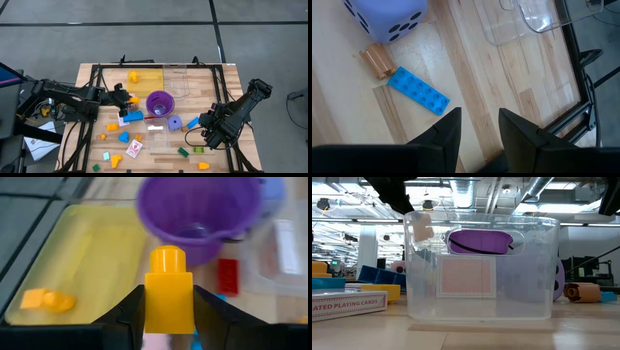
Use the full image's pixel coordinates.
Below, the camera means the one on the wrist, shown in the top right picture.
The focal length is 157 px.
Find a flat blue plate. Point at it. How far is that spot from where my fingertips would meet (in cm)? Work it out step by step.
Where the fingertips would meet: pixel (481, 113), depth ≈ 10.9 cm
Flat blue plate: pixel (418, 91), depth ≈ 24.5 cm
Ahead = object depth − fingertip depth = 24.5 − 10.9 = 13.6 cm
Right of the fingertips ≈ -8.5 cm
Down from the fingertips ≈ -1.2 cm
Distance = √(ahead² + right² + down²) = √(13.6² + (-8.5)² + (-1.2)²) = 16.1 cm
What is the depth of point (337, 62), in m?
0.209
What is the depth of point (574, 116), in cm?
40.6
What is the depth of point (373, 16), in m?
0.165
